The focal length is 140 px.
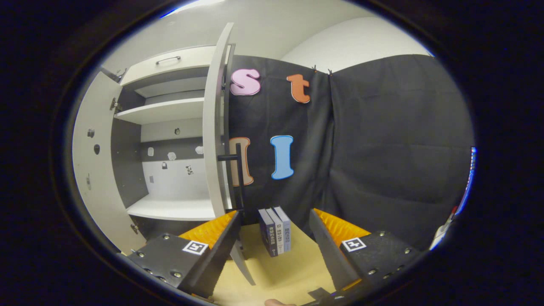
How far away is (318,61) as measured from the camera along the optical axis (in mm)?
1166

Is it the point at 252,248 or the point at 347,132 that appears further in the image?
the point at 347,132

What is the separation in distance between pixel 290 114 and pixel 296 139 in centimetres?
18.2

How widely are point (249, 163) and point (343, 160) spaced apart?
1.902 feet

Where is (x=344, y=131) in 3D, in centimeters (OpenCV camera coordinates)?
(45.7, -17.7, 75.5)

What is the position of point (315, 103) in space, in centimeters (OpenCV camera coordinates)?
(29.6, -40.2, 82.3)

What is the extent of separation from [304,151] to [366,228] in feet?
2.300

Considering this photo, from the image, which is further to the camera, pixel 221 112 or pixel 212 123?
pixel 221 112

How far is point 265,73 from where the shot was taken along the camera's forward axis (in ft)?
2.490

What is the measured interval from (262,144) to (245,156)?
12.8cm

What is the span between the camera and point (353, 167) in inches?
27.51

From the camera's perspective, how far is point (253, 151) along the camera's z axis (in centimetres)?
77.4

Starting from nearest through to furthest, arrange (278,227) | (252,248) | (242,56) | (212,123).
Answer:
(212,123), (278,227), (252,248), (242,56)

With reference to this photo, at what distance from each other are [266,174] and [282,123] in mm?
366

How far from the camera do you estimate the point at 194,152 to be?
0.568m

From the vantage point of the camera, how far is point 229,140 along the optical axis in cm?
72.1

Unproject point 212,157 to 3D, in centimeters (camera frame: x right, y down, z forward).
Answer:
(-7.2, 0.2, 15.4)

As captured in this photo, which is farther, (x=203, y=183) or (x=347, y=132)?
(x=347, y=132)

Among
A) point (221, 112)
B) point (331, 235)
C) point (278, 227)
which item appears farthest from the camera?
point (278, 227)

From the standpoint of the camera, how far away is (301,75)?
2.672 feet

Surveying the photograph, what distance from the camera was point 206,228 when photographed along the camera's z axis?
3.82 inches

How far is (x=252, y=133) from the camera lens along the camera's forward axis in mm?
761

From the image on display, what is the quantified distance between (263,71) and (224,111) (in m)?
0.633
